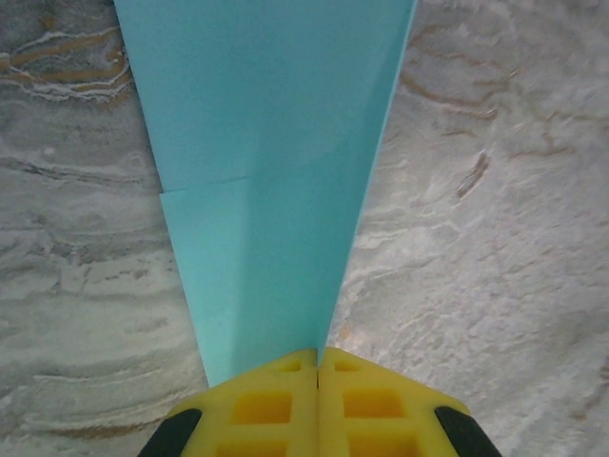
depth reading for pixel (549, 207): 159mm
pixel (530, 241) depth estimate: 152mm
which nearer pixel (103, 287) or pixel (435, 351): Pixel (103, 287)
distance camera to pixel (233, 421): 63mm
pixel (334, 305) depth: 108mm
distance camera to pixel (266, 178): 101mm
